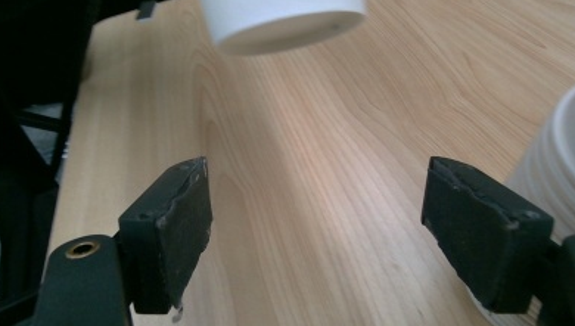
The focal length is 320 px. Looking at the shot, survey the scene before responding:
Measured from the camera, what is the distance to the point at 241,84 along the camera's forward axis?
0.29m

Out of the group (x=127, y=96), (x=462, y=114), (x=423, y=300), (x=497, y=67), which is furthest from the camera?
(x=127, y=96)

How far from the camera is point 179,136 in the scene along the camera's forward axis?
0.870 ft

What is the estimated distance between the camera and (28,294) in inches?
8.62

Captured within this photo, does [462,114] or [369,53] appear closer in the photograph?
[462,114]

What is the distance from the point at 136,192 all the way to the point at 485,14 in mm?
351

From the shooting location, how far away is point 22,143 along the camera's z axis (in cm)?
38.5

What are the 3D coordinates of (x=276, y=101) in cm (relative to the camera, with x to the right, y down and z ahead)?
(-0.9, -5.3, 27.2)

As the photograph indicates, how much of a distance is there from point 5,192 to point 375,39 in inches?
14.30

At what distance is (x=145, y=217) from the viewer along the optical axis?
0.07 m

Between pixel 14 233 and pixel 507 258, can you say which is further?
pixel 14 233

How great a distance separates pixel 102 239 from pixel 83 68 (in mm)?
361

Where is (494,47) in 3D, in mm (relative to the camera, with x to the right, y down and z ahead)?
(179, -100, 272)

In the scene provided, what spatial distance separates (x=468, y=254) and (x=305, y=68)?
0.793ft

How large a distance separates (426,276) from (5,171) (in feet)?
1.24

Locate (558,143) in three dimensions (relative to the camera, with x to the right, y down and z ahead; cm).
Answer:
(8.0, -0.6, 9.3)

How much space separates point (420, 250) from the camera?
179 millimetres

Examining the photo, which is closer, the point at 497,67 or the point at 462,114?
the point at 462,114

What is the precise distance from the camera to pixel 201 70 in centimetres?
31.8

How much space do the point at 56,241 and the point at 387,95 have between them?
10.41 inches

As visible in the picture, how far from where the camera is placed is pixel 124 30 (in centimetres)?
39.5

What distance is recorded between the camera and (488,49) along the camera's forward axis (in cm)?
27.1

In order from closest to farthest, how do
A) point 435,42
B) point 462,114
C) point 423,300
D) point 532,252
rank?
point 532,252, point 423,300, point 462,114, point 435,42
